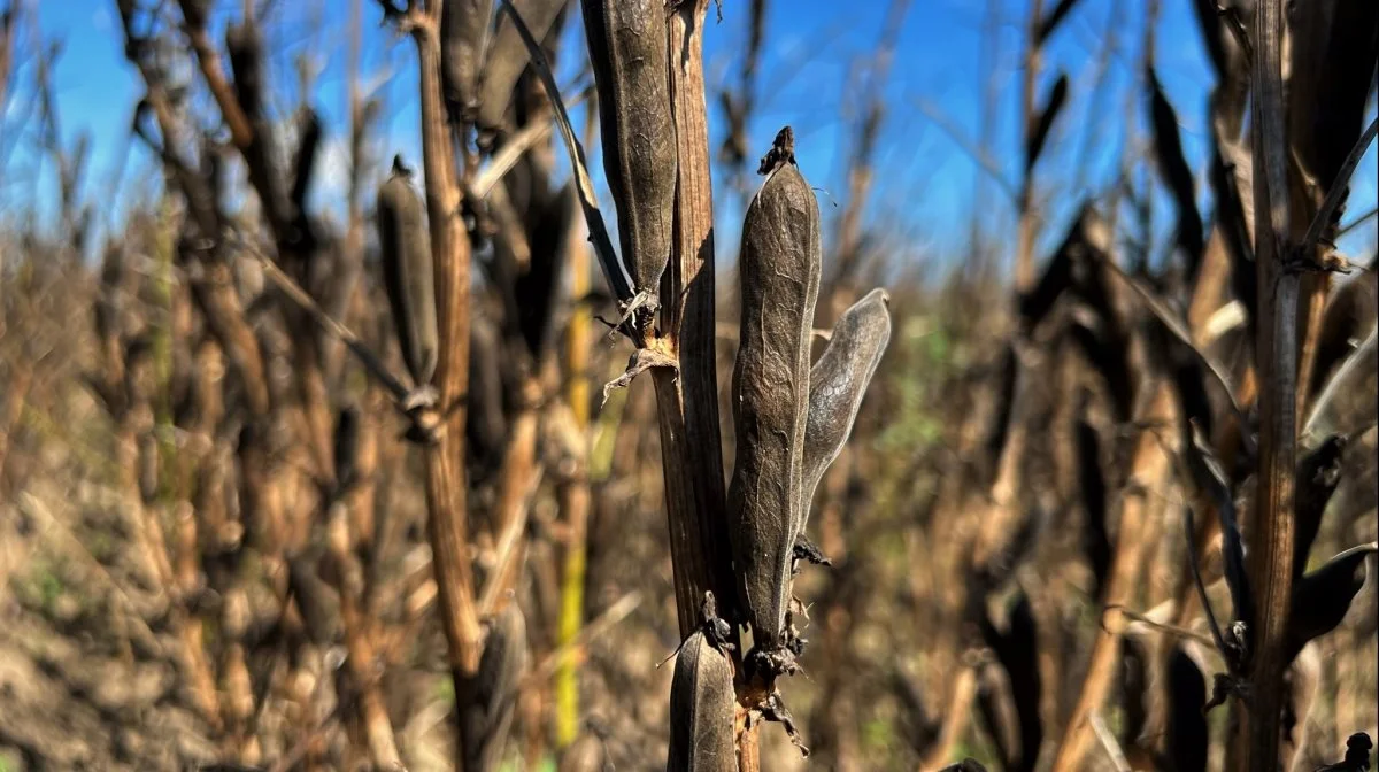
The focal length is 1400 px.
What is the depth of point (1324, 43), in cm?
21.5
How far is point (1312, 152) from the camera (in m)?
0.22
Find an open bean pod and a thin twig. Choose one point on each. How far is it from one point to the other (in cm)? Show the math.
Open bean pod: at (773, 387), depth ≈ 18.7 cm
Thin twig: at (332, 326), depth ≈ 26.6 cm
Offset across the image ≈ 8.0 cm
Depth offset = 26.6 - 18.7 = 7.9 cm
Total distance = √(offset across the image² + depth offset²) = √(8.0² + 7.9²) = 11.2 cm
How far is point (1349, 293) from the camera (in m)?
0.25
